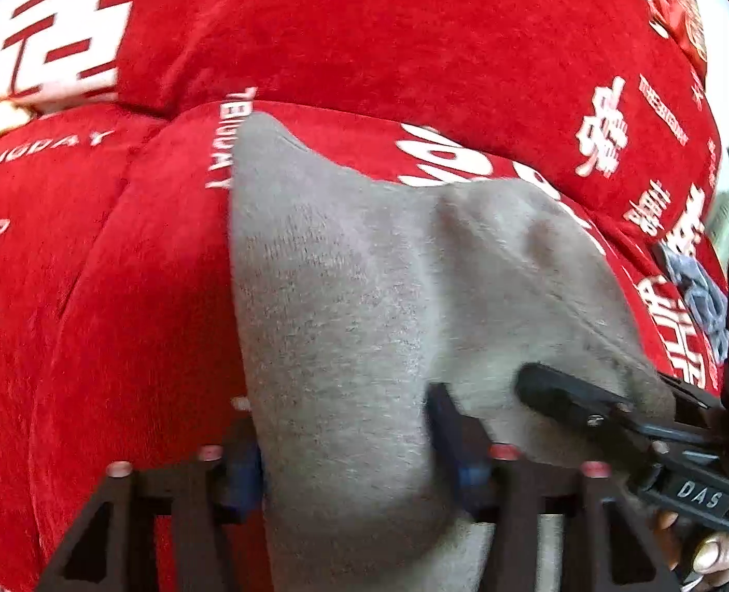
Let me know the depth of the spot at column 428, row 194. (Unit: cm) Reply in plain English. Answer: The spot at column 428, row 194 is at a depth of 20.5 cm.
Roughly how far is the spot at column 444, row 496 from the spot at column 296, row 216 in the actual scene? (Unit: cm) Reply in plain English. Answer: Between the spot at column 444, row 496 and the spot at column 296, row 216, the distance is 12.3 cm.
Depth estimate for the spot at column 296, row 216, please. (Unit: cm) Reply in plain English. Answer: The distance between the lens and the spot at column 296, row 216 is 13.4 cm.
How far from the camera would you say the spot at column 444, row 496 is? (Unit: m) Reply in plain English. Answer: The range from the camera to the spot at column 444, row 496 is 0.087 m.
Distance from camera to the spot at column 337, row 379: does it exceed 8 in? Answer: no
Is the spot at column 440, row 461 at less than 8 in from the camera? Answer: yes
